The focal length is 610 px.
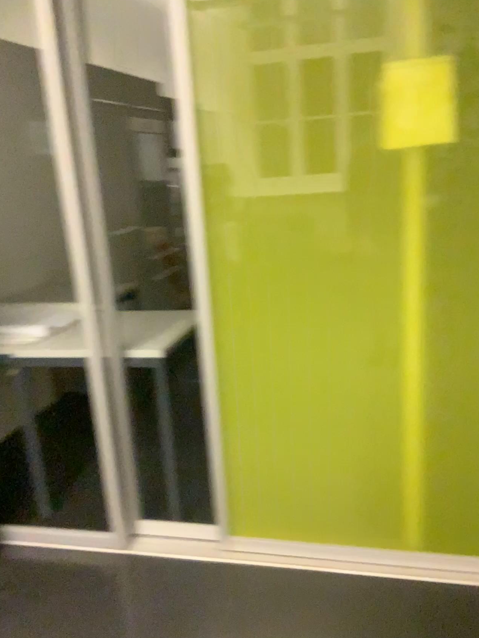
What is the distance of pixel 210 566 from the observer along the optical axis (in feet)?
6.95

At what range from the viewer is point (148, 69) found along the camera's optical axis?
180 cm

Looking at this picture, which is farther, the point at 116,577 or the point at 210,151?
the point at 116,577

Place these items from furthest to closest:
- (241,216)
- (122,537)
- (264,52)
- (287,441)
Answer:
(122,537) → (287,441) → (241,216) → (264,52)

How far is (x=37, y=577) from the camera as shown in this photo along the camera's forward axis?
84.3 inches

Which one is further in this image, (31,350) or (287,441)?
(31,350)

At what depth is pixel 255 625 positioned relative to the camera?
184cm

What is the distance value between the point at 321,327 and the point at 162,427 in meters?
1.36

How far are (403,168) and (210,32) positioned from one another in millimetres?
682

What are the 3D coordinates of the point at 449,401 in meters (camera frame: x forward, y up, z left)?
(1.89, -0.26, -0.65)

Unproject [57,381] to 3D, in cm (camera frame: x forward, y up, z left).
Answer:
(344, -35, 103)

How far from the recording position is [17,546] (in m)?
2.29

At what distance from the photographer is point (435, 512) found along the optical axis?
2.00 m

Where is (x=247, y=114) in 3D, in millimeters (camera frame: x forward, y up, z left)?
(1809, 609, -24)

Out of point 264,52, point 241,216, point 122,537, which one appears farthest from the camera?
point 122,537

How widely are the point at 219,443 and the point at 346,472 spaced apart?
44 centimetres

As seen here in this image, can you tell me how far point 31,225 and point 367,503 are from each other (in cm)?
224

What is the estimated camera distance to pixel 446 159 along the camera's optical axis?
1719 millimetres

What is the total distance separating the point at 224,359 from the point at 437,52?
1.11m

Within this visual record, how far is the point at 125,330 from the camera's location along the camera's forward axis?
7.23 ft

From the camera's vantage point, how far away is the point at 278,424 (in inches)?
81.0

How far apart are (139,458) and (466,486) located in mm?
1560
